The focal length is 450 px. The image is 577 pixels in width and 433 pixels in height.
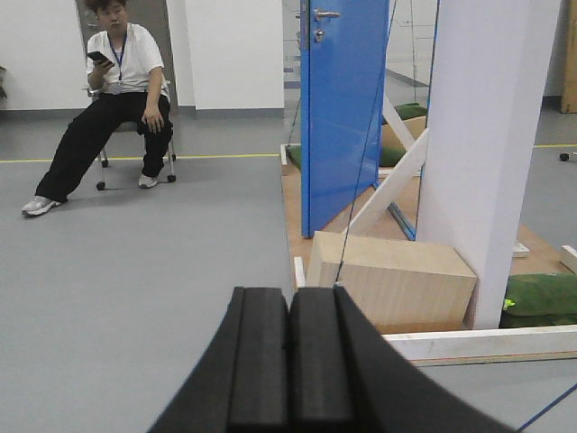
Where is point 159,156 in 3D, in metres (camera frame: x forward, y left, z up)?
(2.899, 0.845, 0.296)

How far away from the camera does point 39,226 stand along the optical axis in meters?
2.430

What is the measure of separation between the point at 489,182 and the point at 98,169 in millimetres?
2883

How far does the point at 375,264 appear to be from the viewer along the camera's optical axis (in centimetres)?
136.7

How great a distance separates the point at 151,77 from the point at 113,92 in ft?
0.942

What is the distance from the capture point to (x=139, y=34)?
8.864 feet

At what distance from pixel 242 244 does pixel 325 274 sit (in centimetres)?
88.7

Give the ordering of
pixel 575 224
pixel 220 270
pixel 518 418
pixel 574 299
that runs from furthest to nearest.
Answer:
pixel 575 224
pixel 220 270
pixel 574 299
pixel 518 418

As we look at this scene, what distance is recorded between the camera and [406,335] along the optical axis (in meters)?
1.391

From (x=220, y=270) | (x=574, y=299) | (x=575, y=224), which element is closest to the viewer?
(x=574, y=299)

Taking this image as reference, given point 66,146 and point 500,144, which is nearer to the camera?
point 500,144

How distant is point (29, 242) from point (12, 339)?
2.734 ft

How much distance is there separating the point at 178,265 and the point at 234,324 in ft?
6.493

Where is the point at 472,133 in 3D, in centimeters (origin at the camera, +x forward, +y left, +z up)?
(141.8, -58.4, 21.9)

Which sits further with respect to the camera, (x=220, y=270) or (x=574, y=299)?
(x=220, y=270)

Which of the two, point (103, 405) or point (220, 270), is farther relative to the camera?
point (220, 270)

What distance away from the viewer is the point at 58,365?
1.429 meters

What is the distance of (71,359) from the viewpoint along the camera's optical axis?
145.8 cm

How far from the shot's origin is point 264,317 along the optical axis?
0.103 m

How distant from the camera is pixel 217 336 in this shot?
10.0 cm

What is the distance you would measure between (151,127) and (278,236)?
3.437 feet

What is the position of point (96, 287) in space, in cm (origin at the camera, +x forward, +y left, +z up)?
(185.5, 80.1, -35.5)

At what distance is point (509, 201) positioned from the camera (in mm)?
1285
